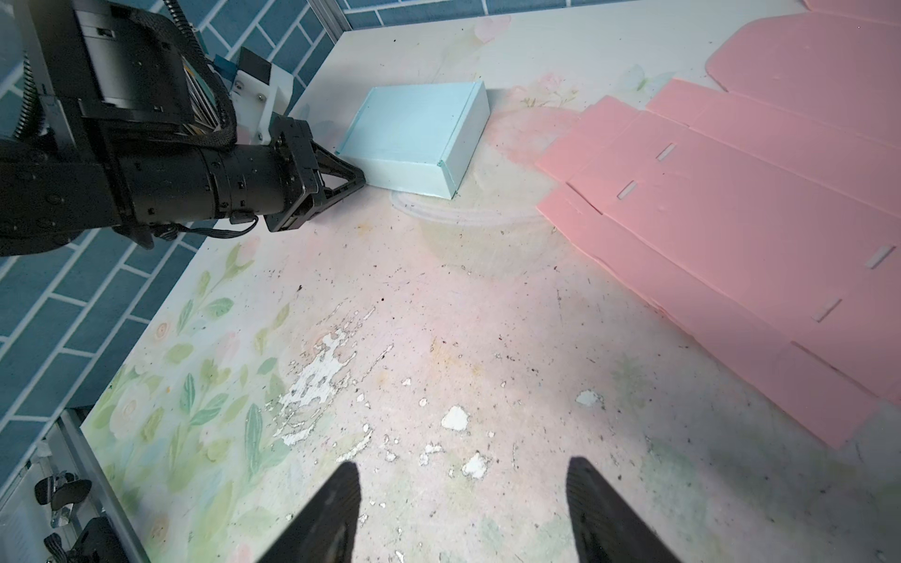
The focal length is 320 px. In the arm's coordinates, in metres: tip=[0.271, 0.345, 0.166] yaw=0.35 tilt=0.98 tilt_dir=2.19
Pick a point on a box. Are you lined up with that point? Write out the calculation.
Box: pixel (411, 139)
Spot straight below the gripper: (535, 468)
Error right in the picture ≈ -0.088 m
Error up in the picture ≈ 0.288 m
Picture right, in the arm's axes = (cos(yaw), sin(yaw)) = (cos(0.35), sin(0.35)) = (0.939, 0.343)
Picture up, in the arm's axes = (-sin(yaw), cos(yaw)) = (-0.343, 0.939)
Move = error right × picture right + error up × picture up = -0.088 × (0.939, 0.343) + 0.288 × (-0.343, 0.939) = (-0.181, 0.240) m
Goal = tip + move = (0.271, 0.345) + (-0.181, 0.240) = (0.090, 0.585) m
Distance to move = √((-0.181)² + 0.240²) = 0.301 m
Lined up (within 0.02 m)? 0.301 ≥ 0.02, so no
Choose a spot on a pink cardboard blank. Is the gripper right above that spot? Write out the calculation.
Pink cardboard blank: pixel (827, 403)
Spot straight below the gripper: (535, 468)
Error right in the picture ≈ 0.171 m
Error up in the picture ≈ 0.030 m
Picture right, in the arm's axes = (cos(yaw), sin(yaw)) = (cos(0.35), sin(0.35)) = (0.939, 0.343)
Picture up, in the arm's axes = (-sin(yaw), cos(yaw)) = (-0.343, 0.939)
Move = error right × picture right + error up × picture up = 0.171 × (0.939, 0.343) + 0.030 × (-0.343, 0.939) = (0.150, 0.087) m
Goal = tip + move = (0.271, 0.345) + (0.150, 0.087) = (0.421, 0.432) m
Distance to move = √(0.150² + 0.087²) = 0.173 m
Lined up (within 0.02 m)? 0.173 ≥ 0.02, so no
